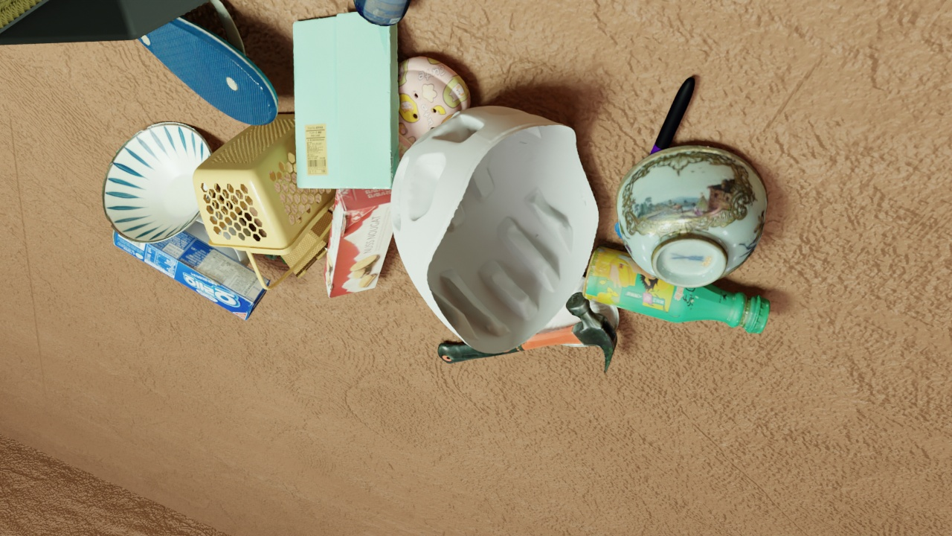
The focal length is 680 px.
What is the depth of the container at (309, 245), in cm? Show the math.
Opposite edges: (332, 214), (287, 265)
Actual span ≈ 9.9 cm
Span in the image = √((332 - 287)² + (265 - 214)²) = 68 px
Distance from the camera = focal length × actual span / span in the image = 680 × 9.9 / 68 = 99.0 cm
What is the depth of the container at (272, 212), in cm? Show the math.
Opposite edges: (229, 140), (301, 273)
Actual span ≈ 18.9 cm
Span in the image = √((301 - 229)² + (273 - 140)²) = 151 px
Distance from the camera = focal length × actual span / span in the image = 680 × 18.9 / 151 = 85.1 cm
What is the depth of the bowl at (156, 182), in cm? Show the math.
Opposite edges: (158, 122), (157, 241)
Actual span ≈ 16.9 cm
Span in the image = √((158 - 157)² + (241 - 122)²) = 119 px
Distance from the camera = focal length × actual span / span in the image = 680 × 16.9 / 119 = 96.6 cm
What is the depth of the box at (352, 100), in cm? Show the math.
Opposite edges: (345, 13), (345, 189)
Actual span ≈ 19.1 cm
Span in the image = 189 - 13 = 176 px
Distance from the camera = focal length × actual span / span in the image = 680 × 19.1 / 176 = 73.8 cm
